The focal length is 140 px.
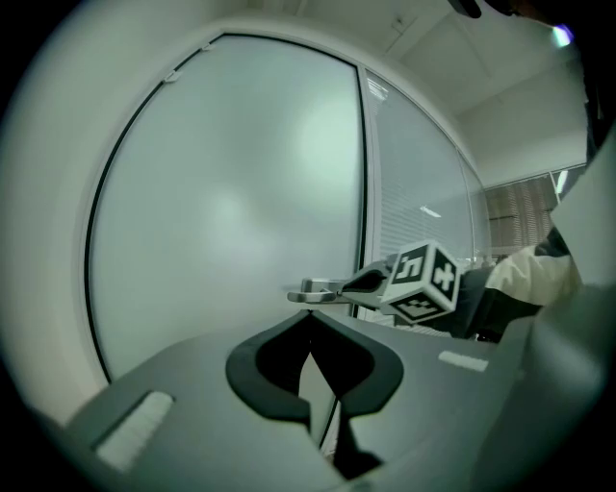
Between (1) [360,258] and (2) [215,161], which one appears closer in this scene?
(2) [215,161]

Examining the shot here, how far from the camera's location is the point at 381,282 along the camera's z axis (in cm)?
23.8

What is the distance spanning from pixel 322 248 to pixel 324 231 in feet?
0.160

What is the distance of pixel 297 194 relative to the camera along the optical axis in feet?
1.247

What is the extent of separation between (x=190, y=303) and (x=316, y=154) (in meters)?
0.534

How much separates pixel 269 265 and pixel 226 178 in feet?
0.812

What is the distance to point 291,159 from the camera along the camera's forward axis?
0.377 m

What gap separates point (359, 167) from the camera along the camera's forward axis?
0.452 meters

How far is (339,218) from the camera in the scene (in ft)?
1.370

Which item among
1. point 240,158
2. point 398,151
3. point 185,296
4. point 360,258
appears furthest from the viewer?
point 398,151

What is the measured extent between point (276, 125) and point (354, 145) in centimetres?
27.8

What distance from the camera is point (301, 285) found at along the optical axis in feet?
1.182

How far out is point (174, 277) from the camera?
266 mm

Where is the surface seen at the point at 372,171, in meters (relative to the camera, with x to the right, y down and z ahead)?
(0.223, -0.254, 0.448)

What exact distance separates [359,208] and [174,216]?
511mm

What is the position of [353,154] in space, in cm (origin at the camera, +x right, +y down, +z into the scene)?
(15.9, -31.8, 44.9)

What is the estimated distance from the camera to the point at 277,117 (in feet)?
1.207

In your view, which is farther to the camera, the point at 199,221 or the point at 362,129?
the point at 362,129

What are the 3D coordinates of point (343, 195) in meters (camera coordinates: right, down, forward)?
(0.106, -0.151, 0.425)

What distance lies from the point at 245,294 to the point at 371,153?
23.92 inches

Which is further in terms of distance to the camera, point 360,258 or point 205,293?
point 360,258

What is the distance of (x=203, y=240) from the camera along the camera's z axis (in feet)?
0.975

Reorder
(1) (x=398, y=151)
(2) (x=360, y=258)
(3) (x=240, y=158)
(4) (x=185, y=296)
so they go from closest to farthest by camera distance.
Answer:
(4) (x=185, y=296) → (3) (x=240, y=158) → (2) (x=360, y=258) → (1) (x=398, y=151)
